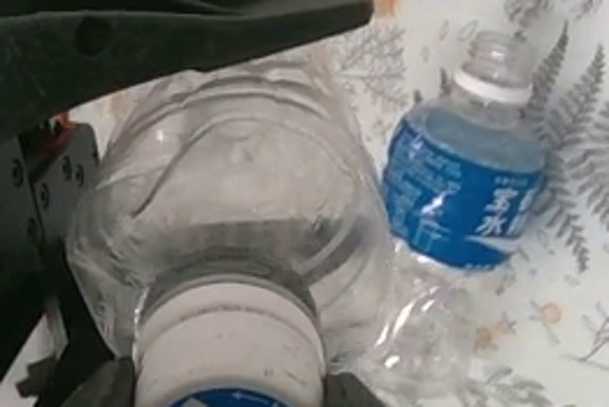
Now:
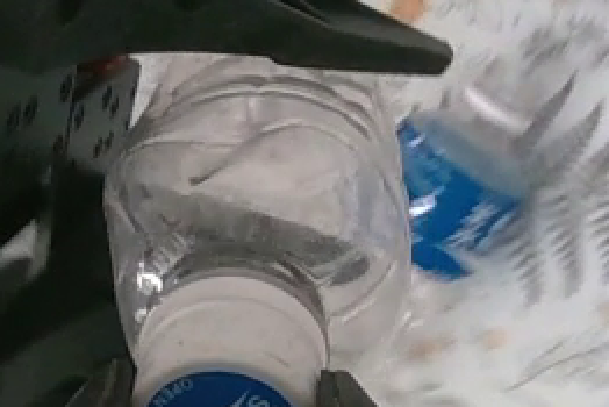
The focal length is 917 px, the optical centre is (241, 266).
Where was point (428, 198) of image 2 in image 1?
[445, 194]
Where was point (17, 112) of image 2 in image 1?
moved
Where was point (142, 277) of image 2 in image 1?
moved
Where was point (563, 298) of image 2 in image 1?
out of view
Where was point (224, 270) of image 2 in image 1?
moved
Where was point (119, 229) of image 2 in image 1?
moved
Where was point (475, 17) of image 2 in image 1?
out of view
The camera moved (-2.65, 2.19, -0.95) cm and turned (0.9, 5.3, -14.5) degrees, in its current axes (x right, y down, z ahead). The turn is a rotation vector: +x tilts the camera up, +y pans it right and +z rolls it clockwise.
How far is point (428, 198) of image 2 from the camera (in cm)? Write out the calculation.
In image 1: (445, 194)
Lens distortion: small
With the camera's turn undone = (445, 194) rotated by (-0.9, -5.3, 14.5) degrees = (368, 251)
Parallax in x = 368 - 428 = -60 px
Pixels from centre = 368 - 241 = 127 px
Depth = (focal length * move right - pixels from centre * move ahead) / parallax = (917 * (-2.65) - 127 * (-0.95)) / (-60) = (-2430.05 - (-120.65)) / (-60) = -2309.4 / (-60) = 38.5 cm
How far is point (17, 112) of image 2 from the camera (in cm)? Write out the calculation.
In image 1: it moved, so can't triangulate
Estimated depth ~ 18.6 cm
